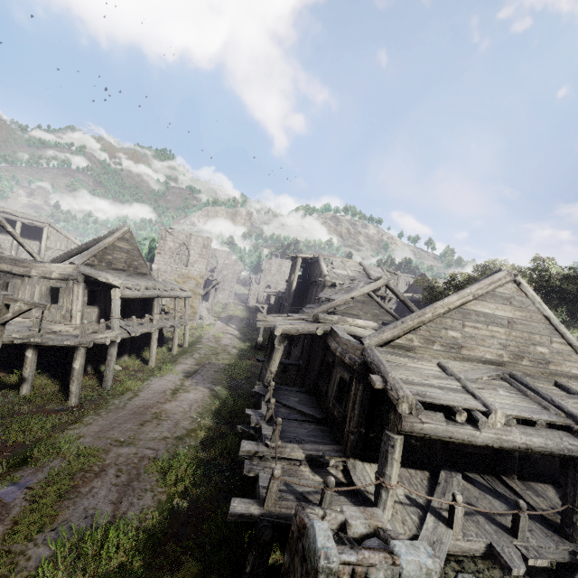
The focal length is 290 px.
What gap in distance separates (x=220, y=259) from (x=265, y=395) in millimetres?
51328

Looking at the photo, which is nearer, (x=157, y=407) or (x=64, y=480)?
(x=64, y=480)

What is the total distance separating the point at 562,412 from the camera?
7.11 metres

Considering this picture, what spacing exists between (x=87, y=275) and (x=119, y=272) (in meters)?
3.56

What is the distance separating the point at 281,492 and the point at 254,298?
181ft

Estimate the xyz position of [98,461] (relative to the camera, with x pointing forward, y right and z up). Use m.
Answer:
(8.85, -5.82, -5.27)

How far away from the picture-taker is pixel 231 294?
60.2 meters

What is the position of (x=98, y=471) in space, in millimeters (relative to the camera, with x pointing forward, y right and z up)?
(8453, -5561, -5349)

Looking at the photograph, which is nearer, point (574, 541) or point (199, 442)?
point (574, 541)

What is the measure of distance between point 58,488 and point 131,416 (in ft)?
14.9

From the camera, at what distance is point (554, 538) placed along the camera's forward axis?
6492 millimetres

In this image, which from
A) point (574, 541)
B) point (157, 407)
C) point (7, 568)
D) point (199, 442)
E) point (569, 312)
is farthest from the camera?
point (569, 312)

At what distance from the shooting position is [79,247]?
712 inches

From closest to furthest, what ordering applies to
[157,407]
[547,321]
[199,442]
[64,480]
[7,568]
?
[7,568], [64,480], [547,321], [199,442], [157,407]

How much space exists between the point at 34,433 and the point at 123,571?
21.8ft

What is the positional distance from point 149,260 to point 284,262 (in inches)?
1090

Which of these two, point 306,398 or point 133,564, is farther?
point 306,398

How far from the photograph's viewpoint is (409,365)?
26.8ft

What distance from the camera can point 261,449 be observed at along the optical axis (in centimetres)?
788

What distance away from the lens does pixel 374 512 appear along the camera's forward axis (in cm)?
438

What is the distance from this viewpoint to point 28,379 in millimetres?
12562

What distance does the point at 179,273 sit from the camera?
35.2 meters

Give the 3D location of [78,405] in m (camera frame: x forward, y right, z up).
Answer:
(12.46, -9.09, -5.00)
